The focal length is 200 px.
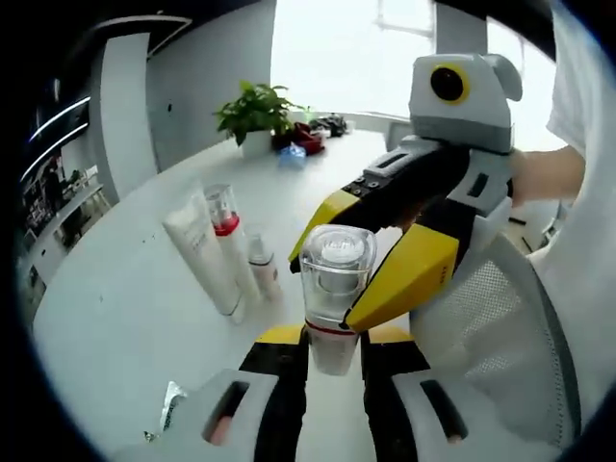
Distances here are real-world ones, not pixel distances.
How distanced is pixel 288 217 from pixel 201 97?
2.588 m

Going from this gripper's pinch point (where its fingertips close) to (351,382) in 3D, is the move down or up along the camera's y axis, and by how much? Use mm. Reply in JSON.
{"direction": "down", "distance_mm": 119}

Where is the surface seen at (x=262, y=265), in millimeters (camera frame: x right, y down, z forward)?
(-77, 33, 228)

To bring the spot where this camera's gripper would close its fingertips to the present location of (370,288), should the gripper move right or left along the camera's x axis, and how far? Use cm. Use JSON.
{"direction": "right", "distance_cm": 1.7}

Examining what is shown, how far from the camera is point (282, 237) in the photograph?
1.309 ft

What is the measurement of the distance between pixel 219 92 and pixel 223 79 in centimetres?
17.9

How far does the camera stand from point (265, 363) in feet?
0.225

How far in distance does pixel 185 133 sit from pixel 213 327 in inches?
117.16

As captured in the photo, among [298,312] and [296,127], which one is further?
[296,127]

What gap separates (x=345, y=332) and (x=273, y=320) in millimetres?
203

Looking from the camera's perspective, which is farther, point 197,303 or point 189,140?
point 189,140

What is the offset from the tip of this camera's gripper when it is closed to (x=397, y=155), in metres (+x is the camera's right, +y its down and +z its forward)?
(0.050, -0.106, 0.000)

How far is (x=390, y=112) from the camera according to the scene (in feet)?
5.827

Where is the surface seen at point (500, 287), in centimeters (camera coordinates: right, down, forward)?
(19.5, 5.7, 16.4)

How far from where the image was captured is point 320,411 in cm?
16.3

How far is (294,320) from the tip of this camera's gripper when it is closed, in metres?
0.154

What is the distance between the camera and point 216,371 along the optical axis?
7.28 inches

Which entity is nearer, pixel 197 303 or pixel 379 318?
pixel 379 318

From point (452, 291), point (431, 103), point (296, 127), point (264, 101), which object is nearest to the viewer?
point (431, 103)

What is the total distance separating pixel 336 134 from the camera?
4.102 feet

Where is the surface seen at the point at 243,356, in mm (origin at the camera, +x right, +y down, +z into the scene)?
(-106, 150, 209)

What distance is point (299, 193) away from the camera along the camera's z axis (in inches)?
21.50

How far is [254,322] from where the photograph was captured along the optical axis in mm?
250

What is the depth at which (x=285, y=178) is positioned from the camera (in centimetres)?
63.4

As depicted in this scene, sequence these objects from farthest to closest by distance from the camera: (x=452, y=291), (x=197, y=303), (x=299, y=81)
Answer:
(x=299, y=81) > (x=197, y=303) > (x=452, y=291)

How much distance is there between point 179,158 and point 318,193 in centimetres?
295.4

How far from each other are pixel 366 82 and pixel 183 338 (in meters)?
2.296
